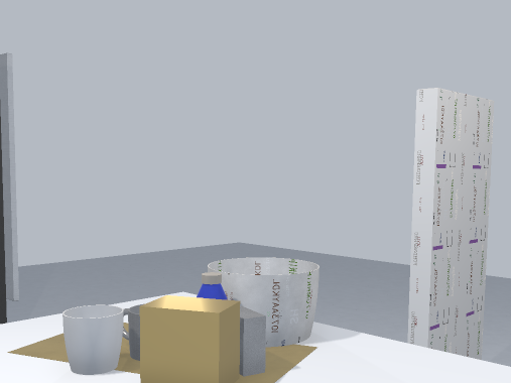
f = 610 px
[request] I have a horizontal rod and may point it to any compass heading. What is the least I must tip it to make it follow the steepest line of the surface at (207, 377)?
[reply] 90 degrees.
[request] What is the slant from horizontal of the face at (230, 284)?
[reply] 88 degrees.
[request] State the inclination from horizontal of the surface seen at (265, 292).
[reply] 88 degrees.
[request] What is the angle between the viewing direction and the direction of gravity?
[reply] 88 degrees.
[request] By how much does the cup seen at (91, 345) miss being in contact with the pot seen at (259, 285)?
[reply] 0.16 m.
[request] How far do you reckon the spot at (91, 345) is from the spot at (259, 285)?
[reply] 0.26 m.
